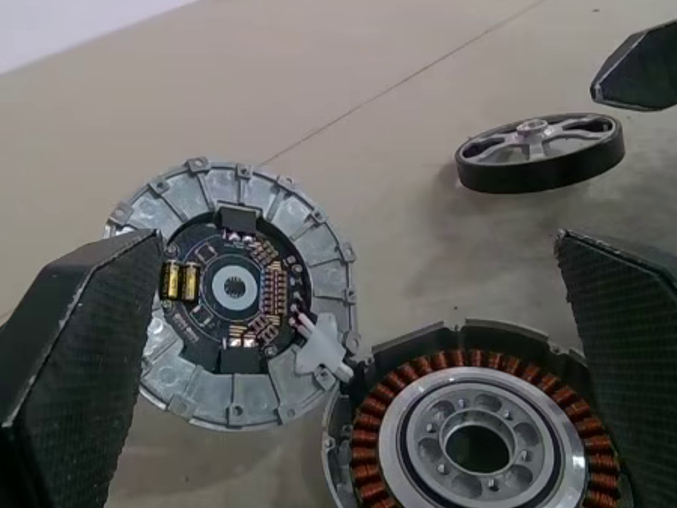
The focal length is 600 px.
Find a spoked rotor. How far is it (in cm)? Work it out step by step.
Position in the image: (540, 152)
Edges: (455, 166), (624, 142)
Span in the image = sqrt((624 - 455)^2 + (166 - 142)^2) = 171 px
Real span ≈ 6.5 cm
Distance = focal length * real span / span in the image = 600 * 6.5 / 171 = 22.8 cm
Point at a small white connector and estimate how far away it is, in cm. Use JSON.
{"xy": [324, 350], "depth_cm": 13.4}
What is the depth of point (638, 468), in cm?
7.6
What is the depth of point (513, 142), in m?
0.25
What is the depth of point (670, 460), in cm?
6.9
